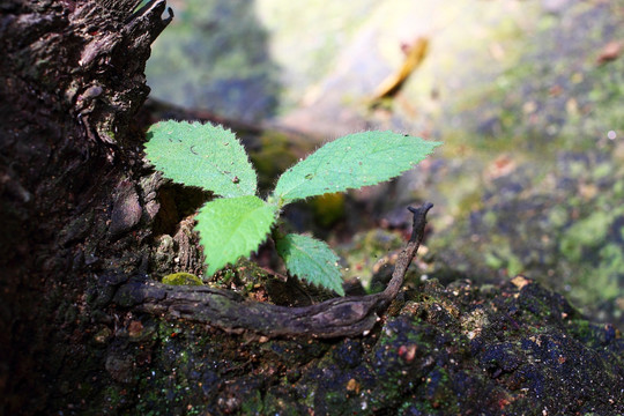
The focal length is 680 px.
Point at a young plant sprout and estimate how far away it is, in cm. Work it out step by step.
Location: (298, 182)
Endpoints: (166, 177), (437, 145)
Size in pixels = √((437 - 166)² + (177 - 145)²) = 273 px
Real size ≈ 8.4 cm
Distance = focal length · real size / size in pixels = 680 · 8.4 / 273 = 20.9 cm
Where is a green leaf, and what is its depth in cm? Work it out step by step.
Location: (353, 164)
Endpoints: (275, 187), (439, 142)
Size in pixels = √((439 - 275)² + (187 - 142)²) = 170 px
Real size ≈ 5.2 cm
Distance = focal length · real size / size in pixels = 680 · 5.2 / 170 = 20.8 cm
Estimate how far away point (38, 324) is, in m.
0.18
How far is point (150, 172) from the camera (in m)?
0.22
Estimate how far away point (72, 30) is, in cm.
20.8
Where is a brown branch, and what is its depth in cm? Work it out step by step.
Location: (269, 313)
Endpoints: (119, 304), (396, 292)
Size in pixels = √((396 - 119)² + (304 - 292)²) = 277 px
Real size ≈ 8.0 cm
Distance = focal length · real size / size in pixels = 680 · 8.0 / 277 = 19.6 cm
